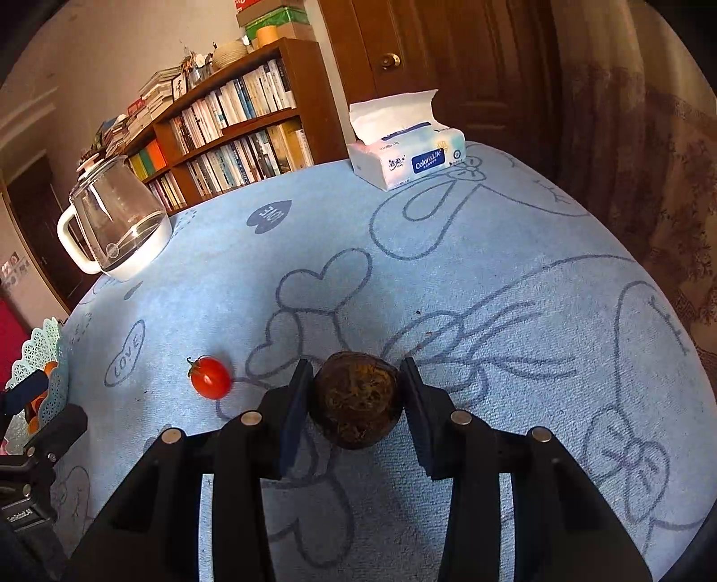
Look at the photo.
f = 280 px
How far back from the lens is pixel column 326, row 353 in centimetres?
16.2
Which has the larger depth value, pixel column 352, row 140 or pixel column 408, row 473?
pixel column 352, row 140
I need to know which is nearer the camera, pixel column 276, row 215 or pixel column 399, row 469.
pixel column 399, row 469
